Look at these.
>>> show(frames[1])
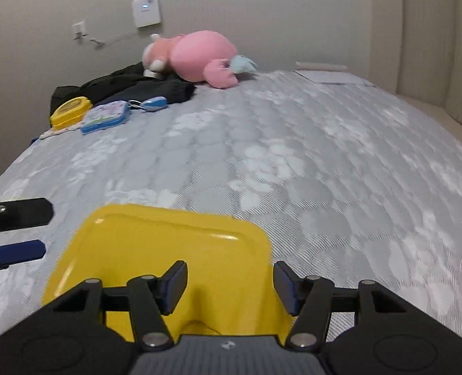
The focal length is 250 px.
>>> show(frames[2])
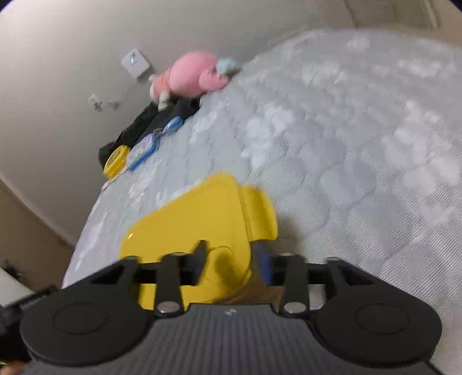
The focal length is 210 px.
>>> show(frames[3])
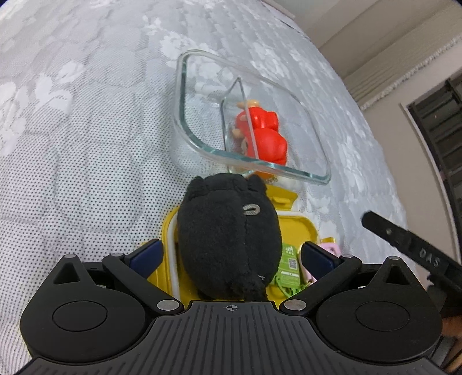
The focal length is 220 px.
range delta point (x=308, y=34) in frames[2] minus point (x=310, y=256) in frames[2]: 25.6 inches
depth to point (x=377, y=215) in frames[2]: 7.0 inches
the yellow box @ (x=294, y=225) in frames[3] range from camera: 9.4 inches
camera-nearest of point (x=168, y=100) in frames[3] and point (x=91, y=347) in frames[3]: point (x=91, y=347) in frames[3]
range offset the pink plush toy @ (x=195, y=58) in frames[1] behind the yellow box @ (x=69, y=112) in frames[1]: 6.0 inches
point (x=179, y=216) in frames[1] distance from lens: 7.8 inches
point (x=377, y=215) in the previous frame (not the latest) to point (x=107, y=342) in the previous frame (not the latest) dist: 8.9 inches
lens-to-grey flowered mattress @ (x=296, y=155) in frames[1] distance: 17.5 inches
